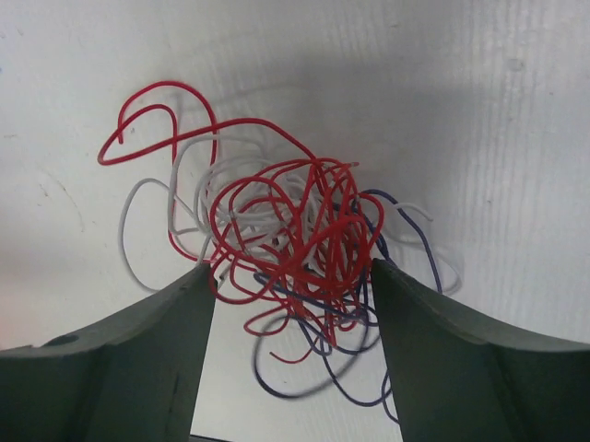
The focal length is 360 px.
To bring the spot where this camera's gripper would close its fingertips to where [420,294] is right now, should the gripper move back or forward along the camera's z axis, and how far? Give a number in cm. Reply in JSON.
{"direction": "back", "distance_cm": 4.7}

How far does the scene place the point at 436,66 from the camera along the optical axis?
0.128 meters

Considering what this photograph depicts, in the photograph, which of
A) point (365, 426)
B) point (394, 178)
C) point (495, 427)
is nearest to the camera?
point (495, 427)

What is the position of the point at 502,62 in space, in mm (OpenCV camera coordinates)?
(71, -56, 122)

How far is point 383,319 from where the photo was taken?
5.11 inches

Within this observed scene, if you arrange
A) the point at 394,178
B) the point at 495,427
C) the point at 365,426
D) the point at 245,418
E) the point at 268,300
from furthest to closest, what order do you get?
the point at 245,418 > the point at 365,426 > the point at 268,300 > the point at 394,178 > the point at 495,427

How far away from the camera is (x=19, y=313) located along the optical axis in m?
0.299

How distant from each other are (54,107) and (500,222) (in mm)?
222

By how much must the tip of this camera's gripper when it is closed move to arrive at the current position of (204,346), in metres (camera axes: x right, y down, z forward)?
(-0.031, 0.025, -0.022)

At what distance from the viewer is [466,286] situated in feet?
0.546

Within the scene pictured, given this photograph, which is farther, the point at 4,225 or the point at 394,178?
the point at 4,225

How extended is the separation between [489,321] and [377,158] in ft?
0.277

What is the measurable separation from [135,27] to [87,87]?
0.044m

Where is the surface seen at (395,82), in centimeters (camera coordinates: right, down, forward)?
(3.8, -5.4, 13.5)

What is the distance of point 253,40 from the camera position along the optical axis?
142mm

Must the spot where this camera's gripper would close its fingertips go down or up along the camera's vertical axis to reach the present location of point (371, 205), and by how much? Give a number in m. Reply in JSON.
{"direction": "up", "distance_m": 0.026}

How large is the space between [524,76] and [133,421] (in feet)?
0.501

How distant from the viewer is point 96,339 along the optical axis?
74mm

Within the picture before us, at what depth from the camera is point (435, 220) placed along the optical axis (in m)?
0.156

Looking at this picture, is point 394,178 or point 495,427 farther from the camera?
point 394,178

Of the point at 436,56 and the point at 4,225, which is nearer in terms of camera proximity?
the point at 436,56

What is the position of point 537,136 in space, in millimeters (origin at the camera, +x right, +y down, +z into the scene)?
(88, -32, 129)

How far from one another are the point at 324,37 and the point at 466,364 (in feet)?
0.393

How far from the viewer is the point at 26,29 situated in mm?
169

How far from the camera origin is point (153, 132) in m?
0.176

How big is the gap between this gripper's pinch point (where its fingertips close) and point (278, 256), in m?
0.011

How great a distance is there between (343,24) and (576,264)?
0.134m
